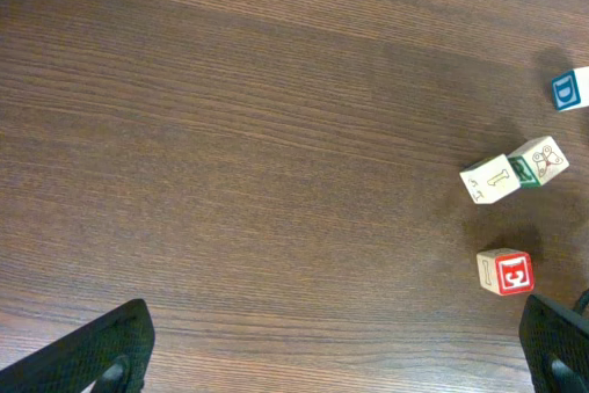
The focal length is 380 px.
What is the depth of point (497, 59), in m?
0.34
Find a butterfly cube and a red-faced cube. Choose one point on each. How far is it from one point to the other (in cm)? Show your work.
Butterfly cube: pixel (538, 160), depth ≈ 30.3 cm
Red-faced cube: pixel (504, 263), depth ≈ 29.5 cm
Offset in the image plane ≈ 8.7 cm
Depth offset = 30.3 - 29.5 = 0.8 cm
Straight-line distance = √(offset in the image plane² + depth offset²) = √(8.7² + 0.8²) = 8.7 cm
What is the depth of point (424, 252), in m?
0.32
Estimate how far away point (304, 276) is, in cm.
31.0
